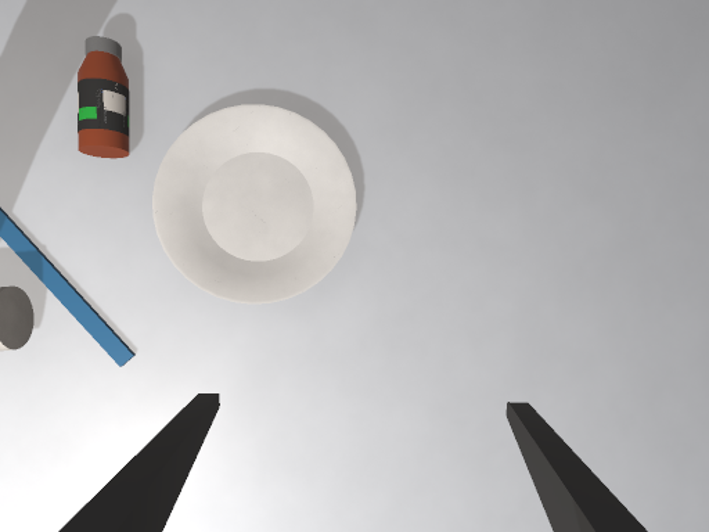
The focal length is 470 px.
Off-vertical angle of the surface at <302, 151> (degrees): 65
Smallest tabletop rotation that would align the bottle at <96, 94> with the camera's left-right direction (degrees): 88
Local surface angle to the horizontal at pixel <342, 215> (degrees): 27
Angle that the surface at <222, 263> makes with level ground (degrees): 24
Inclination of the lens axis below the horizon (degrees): 85
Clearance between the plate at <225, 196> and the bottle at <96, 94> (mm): 32
